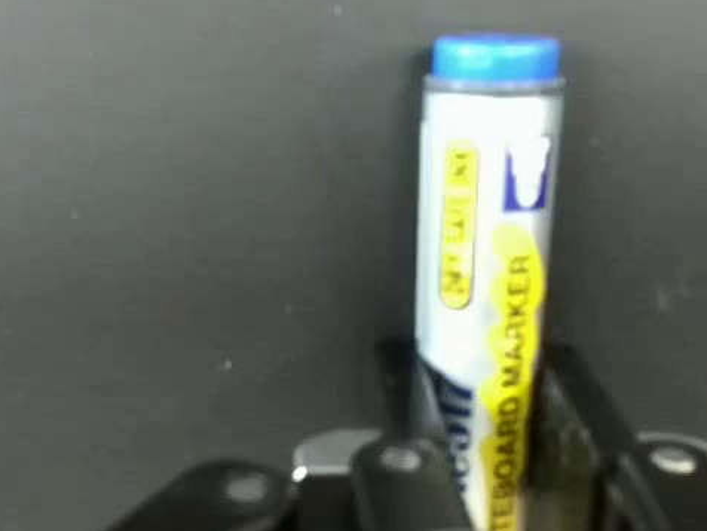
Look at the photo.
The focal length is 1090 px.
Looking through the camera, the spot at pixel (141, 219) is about 164 mm away.
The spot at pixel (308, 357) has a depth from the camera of 173 mm.
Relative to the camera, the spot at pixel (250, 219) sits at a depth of 166 mm.
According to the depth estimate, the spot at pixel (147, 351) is 171 mm from the camera.
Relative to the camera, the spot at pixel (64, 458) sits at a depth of 175 mm.
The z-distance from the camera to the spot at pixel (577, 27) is 162 mm.
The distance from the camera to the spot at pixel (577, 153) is 167 mm.
